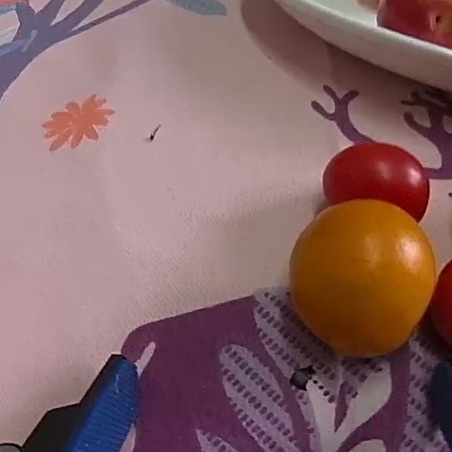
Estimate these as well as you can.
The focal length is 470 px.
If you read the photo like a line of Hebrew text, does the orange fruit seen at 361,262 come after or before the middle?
before
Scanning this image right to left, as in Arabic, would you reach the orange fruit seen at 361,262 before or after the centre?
before
